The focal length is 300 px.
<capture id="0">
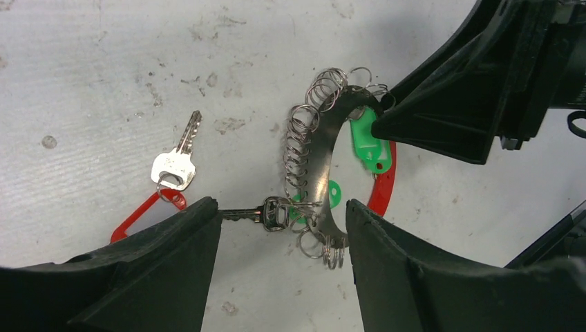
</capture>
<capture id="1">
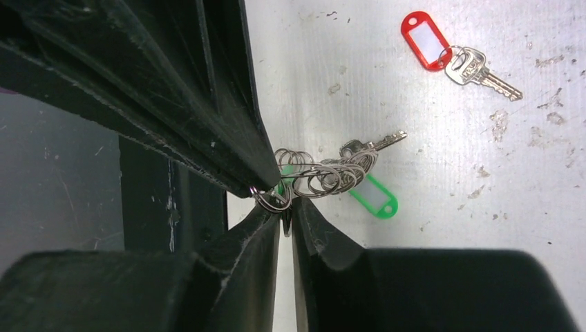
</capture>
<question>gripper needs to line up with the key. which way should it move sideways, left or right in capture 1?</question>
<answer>right</answer>
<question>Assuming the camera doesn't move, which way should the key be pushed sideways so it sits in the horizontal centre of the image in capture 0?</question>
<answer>right</answer>
